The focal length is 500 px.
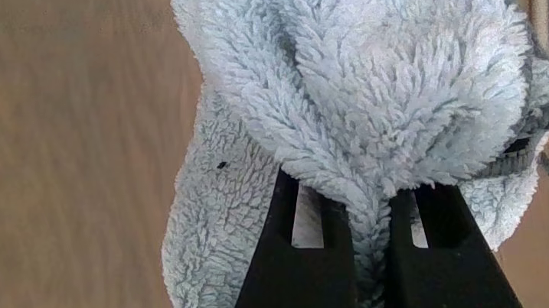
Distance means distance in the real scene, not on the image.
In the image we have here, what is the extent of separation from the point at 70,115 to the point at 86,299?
137 millimetres

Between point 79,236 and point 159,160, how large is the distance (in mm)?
81

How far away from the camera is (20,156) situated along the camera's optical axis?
33.8cm

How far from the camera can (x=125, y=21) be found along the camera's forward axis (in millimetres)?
303

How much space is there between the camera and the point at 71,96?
32.1 cm

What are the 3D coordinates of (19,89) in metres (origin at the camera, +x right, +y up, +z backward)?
(-0.159, 0.041, -0.322)

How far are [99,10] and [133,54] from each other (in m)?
0.03

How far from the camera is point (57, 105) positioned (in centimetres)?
32.4

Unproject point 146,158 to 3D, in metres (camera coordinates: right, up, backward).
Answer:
(-0.083, -0.003, -0.333)

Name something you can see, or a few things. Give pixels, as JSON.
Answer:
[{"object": "fluffy pale grey-white cloth", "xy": [356, 53]}]

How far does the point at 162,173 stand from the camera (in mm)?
337

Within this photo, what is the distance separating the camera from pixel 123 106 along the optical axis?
322mm

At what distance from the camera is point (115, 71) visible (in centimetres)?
31.4

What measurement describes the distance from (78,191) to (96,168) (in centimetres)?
2.1

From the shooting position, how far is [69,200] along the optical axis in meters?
0.35
